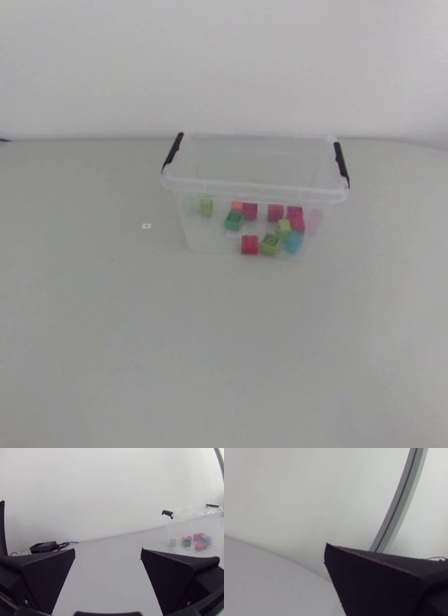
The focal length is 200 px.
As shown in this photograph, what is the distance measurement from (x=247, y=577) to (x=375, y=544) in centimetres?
46.0

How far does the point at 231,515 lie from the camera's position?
674mm

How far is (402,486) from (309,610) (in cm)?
51.2

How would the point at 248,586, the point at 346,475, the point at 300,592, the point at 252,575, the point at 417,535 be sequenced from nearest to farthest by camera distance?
1. the point at 248,586
2. the point at 252,575
3. the point at 300,592
4. the point at 346,475
5. the point at 417,535

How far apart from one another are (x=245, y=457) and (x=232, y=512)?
0.213 m

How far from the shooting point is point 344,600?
0.092m

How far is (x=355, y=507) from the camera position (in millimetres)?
909

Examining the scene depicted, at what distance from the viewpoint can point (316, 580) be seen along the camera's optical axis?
741 millimetres

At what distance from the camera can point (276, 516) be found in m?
0.758

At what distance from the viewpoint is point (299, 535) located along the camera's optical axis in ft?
2.737

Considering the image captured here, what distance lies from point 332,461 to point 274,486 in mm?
257

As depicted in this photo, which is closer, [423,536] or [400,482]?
[400,482]

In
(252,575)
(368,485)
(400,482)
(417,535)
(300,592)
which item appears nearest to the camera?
(252,575)

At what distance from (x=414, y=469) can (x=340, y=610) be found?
52.9 cm

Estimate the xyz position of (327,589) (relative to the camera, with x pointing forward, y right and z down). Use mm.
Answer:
(716, -20, 208)

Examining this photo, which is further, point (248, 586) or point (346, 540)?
point (346, 540)

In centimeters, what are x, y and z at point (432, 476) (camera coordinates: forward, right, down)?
(110.5, 61.1, -29.4)

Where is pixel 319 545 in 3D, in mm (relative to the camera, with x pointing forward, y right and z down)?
(900, -72, 59)

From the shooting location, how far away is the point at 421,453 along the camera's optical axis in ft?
2.154

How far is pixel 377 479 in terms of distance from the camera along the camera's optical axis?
0.913 meters

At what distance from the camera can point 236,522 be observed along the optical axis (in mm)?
694

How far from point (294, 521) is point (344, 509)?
0.746 ft

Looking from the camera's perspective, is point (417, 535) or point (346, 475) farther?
point (417, 535)
